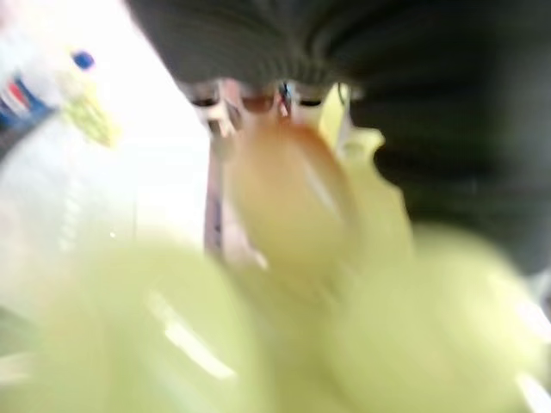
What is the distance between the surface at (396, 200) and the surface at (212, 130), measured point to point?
8.3 cm
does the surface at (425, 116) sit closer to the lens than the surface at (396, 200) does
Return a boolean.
true
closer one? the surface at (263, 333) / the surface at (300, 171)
the surface at (263, 333)
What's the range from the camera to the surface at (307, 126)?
11.1 cm
